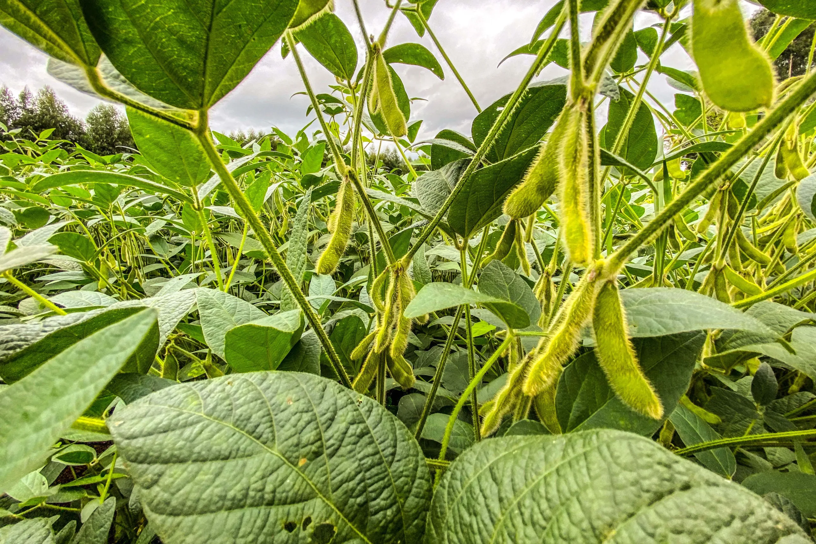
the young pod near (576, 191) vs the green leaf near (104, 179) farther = green leaf
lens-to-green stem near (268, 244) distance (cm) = 16.4
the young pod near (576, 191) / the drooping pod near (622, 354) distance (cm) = 5.5
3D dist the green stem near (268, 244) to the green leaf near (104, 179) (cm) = 16.4
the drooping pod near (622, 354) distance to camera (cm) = 14.1
